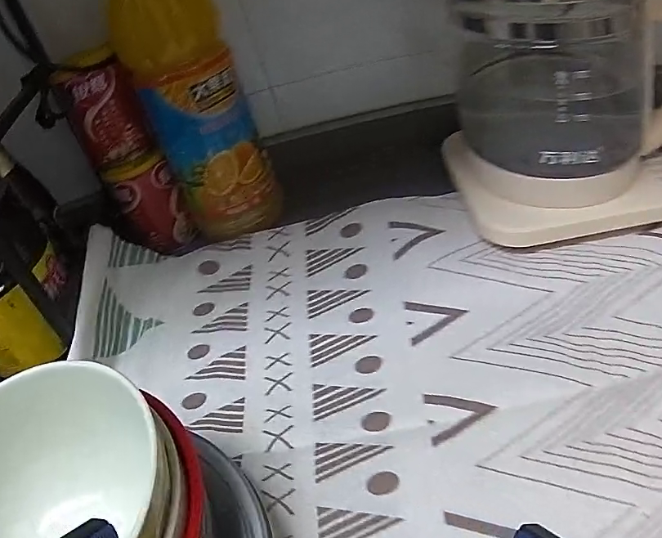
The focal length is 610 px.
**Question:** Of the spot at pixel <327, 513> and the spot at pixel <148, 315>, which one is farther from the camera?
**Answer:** spot at pixel <148, 315>

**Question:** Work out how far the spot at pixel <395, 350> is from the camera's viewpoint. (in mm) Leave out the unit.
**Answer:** 389

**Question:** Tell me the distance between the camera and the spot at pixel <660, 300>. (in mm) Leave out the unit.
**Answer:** 366

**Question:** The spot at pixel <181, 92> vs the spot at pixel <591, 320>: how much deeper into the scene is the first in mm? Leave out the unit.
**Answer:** 62

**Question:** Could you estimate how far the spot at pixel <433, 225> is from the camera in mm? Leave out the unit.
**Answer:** 469

